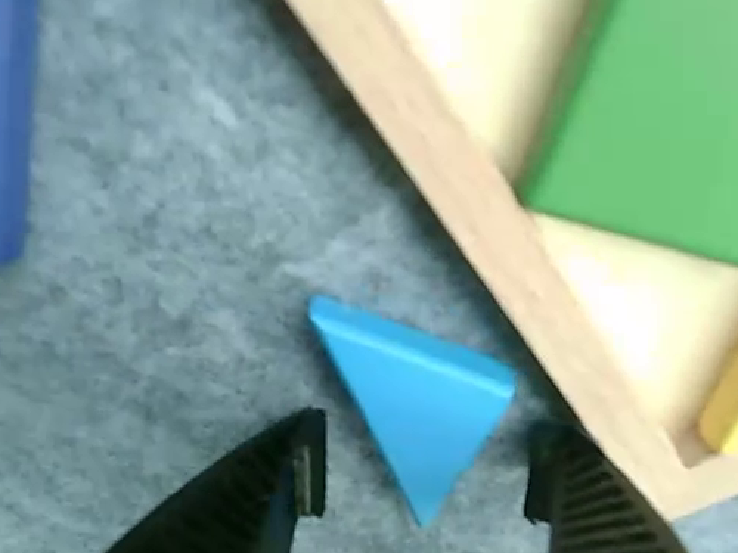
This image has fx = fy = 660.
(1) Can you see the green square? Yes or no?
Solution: yes
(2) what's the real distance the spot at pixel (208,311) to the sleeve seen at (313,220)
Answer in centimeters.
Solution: I can't answer that: there isn't a sleeve in the photo.
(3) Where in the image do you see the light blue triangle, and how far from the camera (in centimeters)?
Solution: (419,394), 10.2 centimeters
